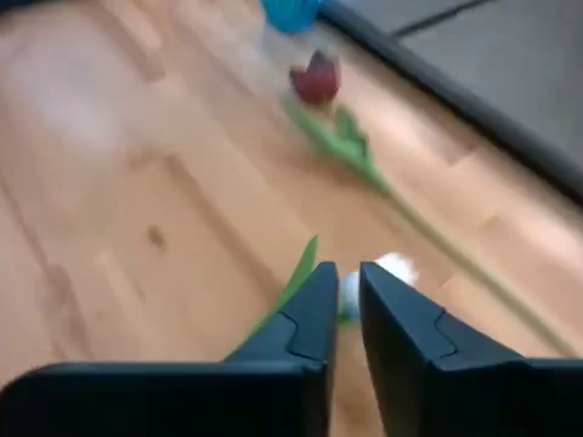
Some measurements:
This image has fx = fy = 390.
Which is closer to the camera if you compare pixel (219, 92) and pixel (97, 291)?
pixel (97, 291)
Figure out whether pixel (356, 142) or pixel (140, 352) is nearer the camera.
pixel (140, 352)
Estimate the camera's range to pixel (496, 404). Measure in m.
0.043
